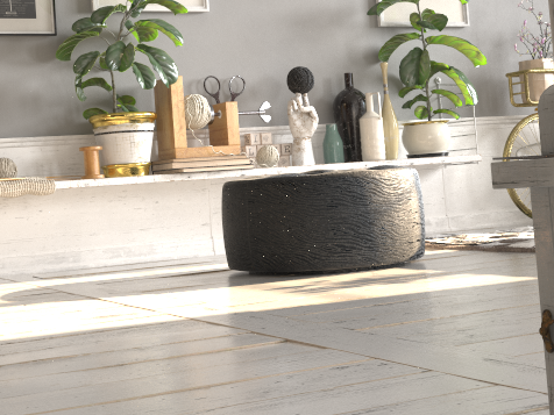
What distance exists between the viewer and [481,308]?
7.86ft

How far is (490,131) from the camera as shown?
5.71 metres

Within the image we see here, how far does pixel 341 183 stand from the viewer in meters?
3.46

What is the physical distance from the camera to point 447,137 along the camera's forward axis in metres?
5.21

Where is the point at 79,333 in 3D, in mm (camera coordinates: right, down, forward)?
(-461, 293, 2406)

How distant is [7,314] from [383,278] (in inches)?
44.9

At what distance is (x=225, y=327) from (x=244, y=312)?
0.25 m

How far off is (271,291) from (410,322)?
2.85ft

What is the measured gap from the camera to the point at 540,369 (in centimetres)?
165

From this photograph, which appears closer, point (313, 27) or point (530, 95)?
point (313, 27)

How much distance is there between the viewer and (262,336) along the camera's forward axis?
218 cm

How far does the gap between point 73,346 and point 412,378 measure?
2.75 ft

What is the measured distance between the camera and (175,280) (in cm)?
363

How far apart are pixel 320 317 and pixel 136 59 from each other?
8.55 feet

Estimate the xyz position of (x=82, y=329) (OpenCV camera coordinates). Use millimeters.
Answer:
(-467, 292, 2464)

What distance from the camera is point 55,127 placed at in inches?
179

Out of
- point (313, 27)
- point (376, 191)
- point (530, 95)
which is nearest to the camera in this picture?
point (376, 191)

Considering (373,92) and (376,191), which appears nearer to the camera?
(376,191)

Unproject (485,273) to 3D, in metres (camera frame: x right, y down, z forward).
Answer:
(0.63, 0.20, 3.19)

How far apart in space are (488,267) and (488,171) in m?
2.42

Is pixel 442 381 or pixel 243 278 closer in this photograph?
pixel 442 381

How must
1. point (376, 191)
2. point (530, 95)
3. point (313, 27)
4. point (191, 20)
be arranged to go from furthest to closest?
point (530, 95), point (313, 27), point (191, 20), point (376, 191)

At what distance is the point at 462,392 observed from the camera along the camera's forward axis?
1513 mm
